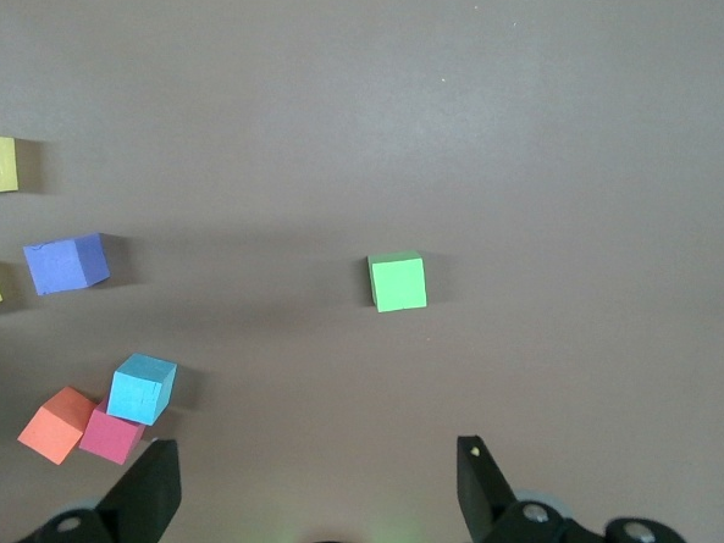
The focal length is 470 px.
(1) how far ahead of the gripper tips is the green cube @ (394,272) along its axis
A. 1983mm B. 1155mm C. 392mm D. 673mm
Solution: C
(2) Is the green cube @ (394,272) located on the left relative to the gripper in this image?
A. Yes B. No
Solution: B
